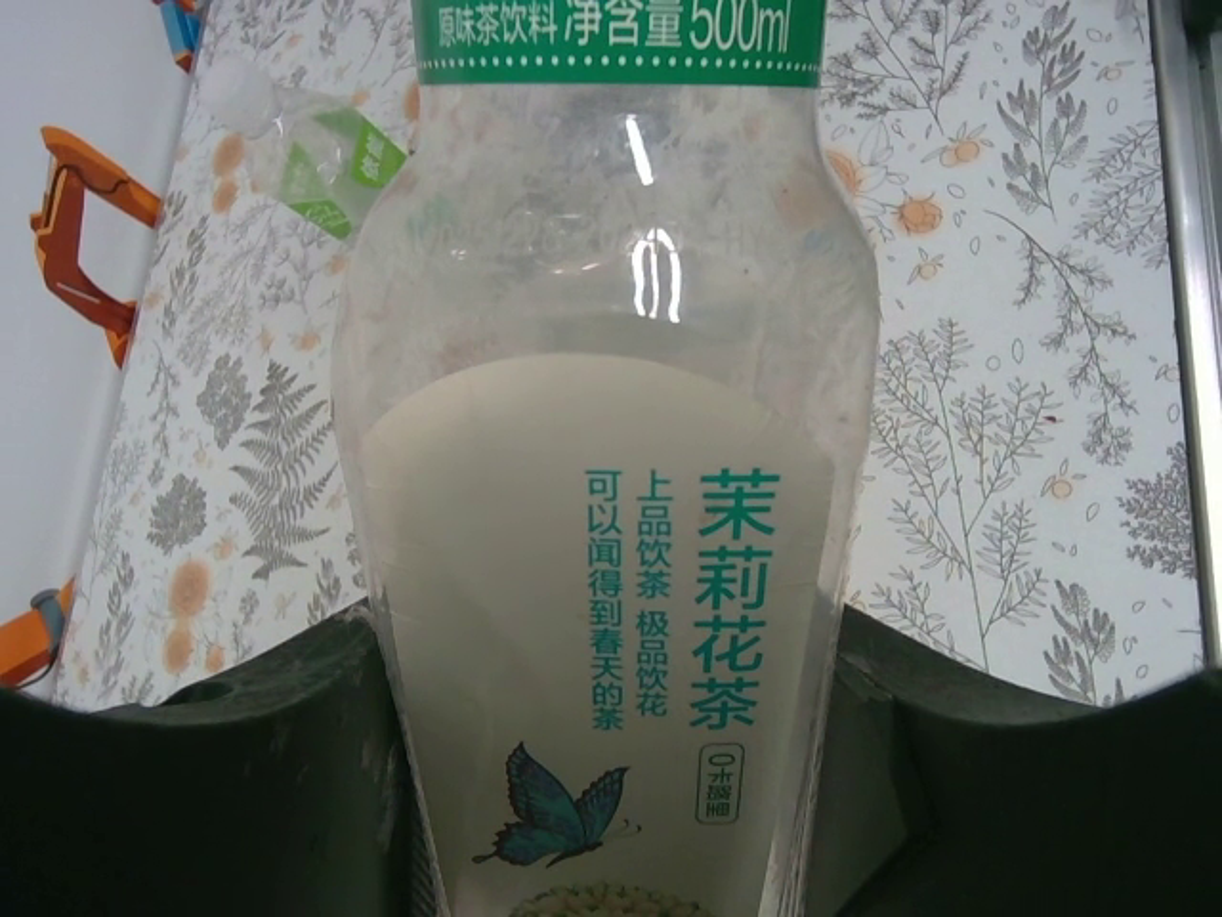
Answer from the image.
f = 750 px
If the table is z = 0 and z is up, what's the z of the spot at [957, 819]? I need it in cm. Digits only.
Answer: 28.8
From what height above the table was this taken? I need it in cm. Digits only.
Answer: 36.0
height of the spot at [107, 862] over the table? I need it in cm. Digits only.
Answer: 32.7
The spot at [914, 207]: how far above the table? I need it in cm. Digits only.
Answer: 0.0
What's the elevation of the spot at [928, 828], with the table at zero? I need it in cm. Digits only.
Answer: 28.3
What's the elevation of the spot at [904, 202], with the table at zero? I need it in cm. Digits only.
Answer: 0.0
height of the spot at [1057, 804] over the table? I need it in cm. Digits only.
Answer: 29.9
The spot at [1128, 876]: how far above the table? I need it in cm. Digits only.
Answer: 30.3
